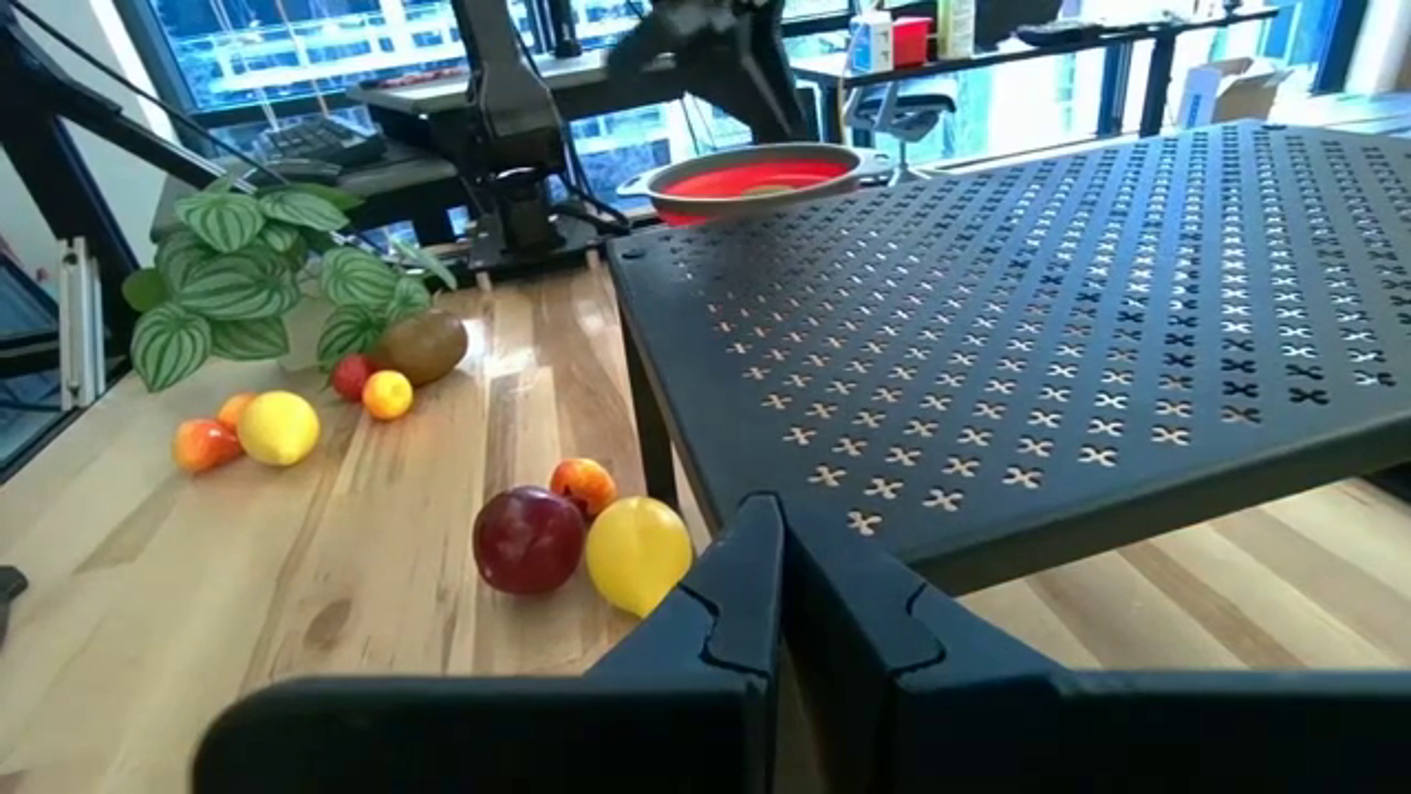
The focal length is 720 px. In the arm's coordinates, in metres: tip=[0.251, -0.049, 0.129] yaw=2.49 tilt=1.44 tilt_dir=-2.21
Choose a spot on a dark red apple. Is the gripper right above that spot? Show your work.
Dark red apple: pixel (532, 528)
Where the gripper would land: (799, 595)
Error right in the picture ≈ -0.106 m
Error up in the picture ≈ 0.152 m
Picture right, in the arm's axes = (cos(yaw), sin(yaw)) = (cos(2.49), sin(2.49)) = (-0.795, 0.606)
Picture up, in the arm's axes = (-sin(yaw), cos(yaw)) = (-0.606, -0.795)
Move = error right * picture right + error up * picture up = -0.106 * (-0.795, 0.606) + 0.152 * (-0.606, -0.795) = (-0.008, -0.185) m
New position = tip + move = (0.251, -0.049) + (-0.008, -0.185) = (0.243, -0.234) m
Length of the move = sqrt((-0.008)^2 + (-0.185)^2) = 0.185 m
Lined up (within 0.02 m)? 0.185 >= 0.02, so no
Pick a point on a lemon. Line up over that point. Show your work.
Lemon: pixel (276, 428)
Where the gripper would land: (799, 595)
Error right in the picture ≈ -0.308 m
Error up in the picture ≈ 0.296 m
Picture right, in the arm's axes = (cos(yaw), sin(yaw)) = (cos(2.49), sin(2.49)) = (-0.795, 0.606)
Picture up, in the arm's axes = (-sin(yaw), cos(yaw)) = (-0.606, -0.795)
Move = error right * picture right + error up * picture up = -0.308 * (-0.795, 0.606) + 0.296 * (-0.606, -0.795) = (0.065, -0.422) m
New position = tip + move = (0.251, -0.049) + (0.065, -0.422) = (0.316, -0.471) m
Length of the move = sqrt(0.065^2 + (-0.422)^2) = 0.427 m
Lined up to begin with (within 0.02 m)? 0.427 >= 0.02, so no
